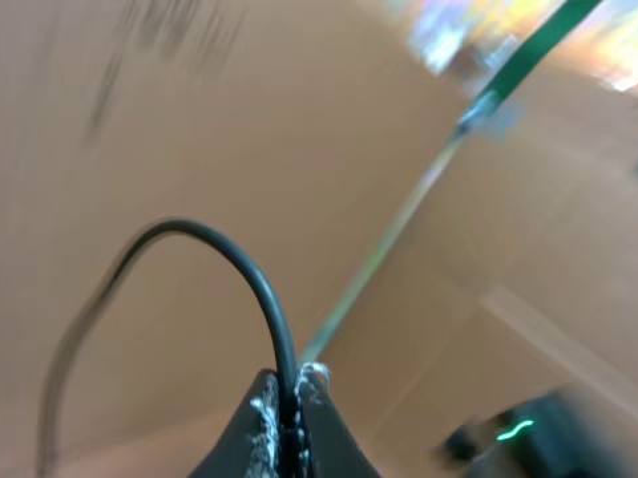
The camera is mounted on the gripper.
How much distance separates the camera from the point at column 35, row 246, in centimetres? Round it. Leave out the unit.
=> 41
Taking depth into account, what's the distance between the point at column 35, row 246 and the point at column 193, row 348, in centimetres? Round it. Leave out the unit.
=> 34
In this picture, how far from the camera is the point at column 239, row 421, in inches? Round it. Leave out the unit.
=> 3
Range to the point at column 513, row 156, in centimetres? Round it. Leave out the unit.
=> 81
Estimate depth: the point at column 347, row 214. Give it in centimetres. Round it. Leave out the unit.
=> 78
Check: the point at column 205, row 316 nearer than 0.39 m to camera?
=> No.
